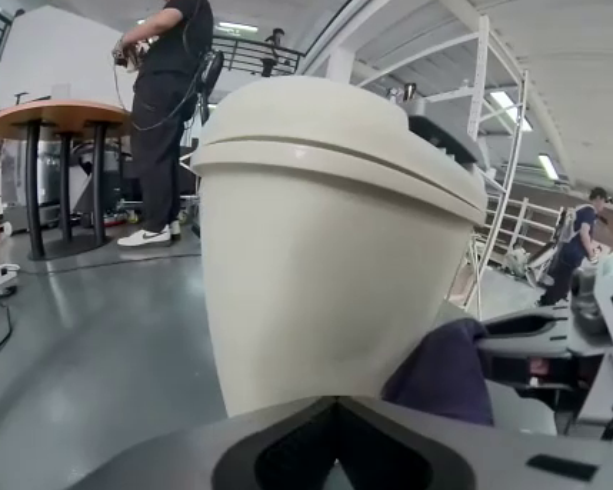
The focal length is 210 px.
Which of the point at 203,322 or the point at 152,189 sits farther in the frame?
the point at 152,189

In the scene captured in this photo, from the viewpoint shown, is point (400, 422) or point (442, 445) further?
point (400, 422)

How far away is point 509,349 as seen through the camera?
0.097 metres

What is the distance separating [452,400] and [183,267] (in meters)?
1.038

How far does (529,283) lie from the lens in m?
3.379

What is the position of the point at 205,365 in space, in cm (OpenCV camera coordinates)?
(-22.9, 25.0, 40.7)

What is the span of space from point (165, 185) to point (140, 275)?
547 millimetres

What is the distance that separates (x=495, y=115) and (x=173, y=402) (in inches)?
71.16

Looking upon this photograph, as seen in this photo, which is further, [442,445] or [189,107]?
[189,107]

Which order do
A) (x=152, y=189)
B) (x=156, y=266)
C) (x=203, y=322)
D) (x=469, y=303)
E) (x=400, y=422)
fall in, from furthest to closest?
(x=469, y=303) → (x=152, y=189) → (x=156, y=266) → (x=203, y=322) → (x=400, y=422)

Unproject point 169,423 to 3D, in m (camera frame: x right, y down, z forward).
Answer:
(-0.243, 0.282, 0.258)

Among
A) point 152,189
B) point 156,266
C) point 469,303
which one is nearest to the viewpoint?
point 156,266

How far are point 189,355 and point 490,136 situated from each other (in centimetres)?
215.2

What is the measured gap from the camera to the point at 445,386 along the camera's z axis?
0.108 meters

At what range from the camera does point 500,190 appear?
3.696ft

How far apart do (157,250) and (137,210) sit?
937 mm

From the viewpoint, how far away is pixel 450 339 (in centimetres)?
13.5

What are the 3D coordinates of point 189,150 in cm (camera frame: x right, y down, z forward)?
(-133.9, -111.1, 235.3)

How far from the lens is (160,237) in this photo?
3.784ft

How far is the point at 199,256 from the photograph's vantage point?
1078 mm

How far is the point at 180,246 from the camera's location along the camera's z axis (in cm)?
119.9

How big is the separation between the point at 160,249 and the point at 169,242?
123mm

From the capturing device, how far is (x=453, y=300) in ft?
4.358
